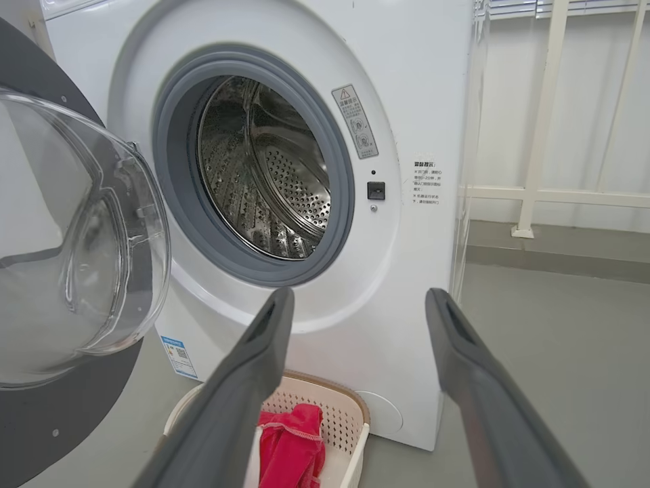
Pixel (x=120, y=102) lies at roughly 52.3 centimetres from the camera.
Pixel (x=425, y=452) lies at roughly 54.2 centimetres from the camera.
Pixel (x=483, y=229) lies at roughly 127.8 centimetres from the camera.
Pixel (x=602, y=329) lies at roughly 78.8 centimetres from the camera.
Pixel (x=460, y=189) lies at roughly 36.0 centimetres from the camera.
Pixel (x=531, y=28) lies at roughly 107.9 centimetres from the camera.
